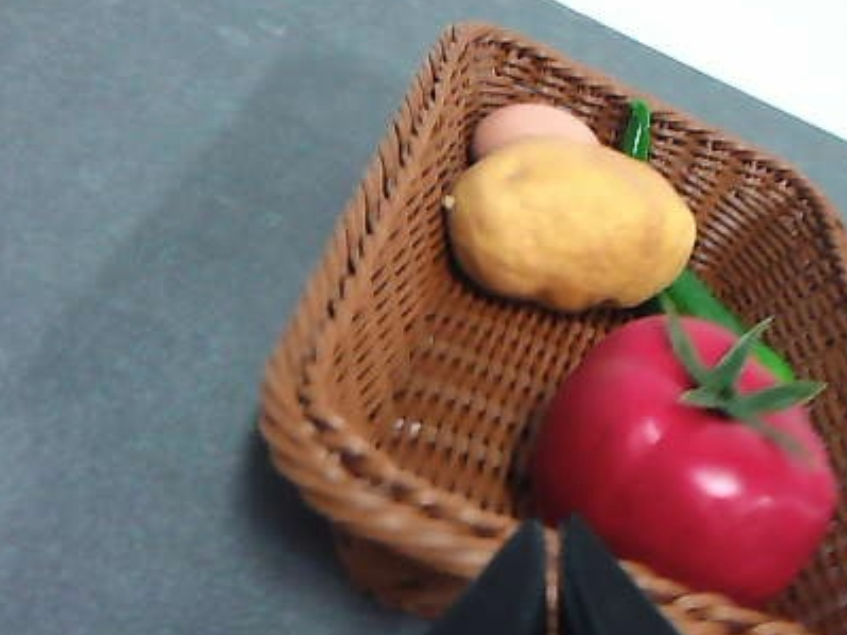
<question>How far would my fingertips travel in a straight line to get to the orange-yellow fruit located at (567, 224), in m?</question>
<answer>about 0.218 m</answer>
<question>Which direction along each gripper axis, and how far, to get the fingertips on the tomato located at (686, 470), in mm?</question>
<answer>right: 31 mm / down: 46 mm / forward: 101 mm</answer>
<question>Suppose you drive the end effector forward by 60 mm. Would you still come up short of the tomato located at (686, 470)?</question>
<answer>yes</answer>
